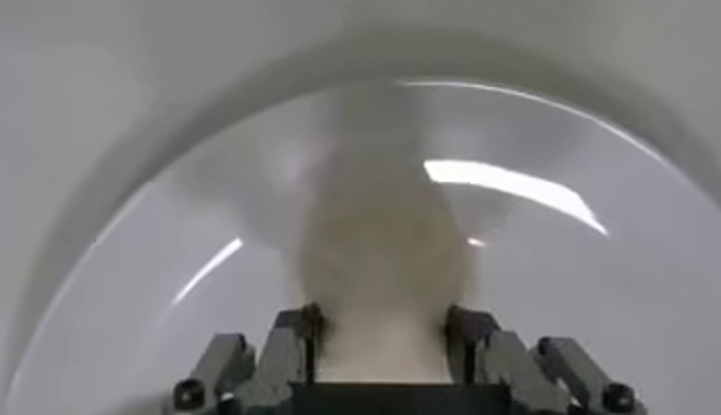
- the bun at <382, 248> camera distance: 25.4 centimetres
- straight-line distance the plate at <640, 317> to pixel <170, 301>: 18.8 centimetres
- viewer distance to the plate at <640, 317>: 26.8 centimetres
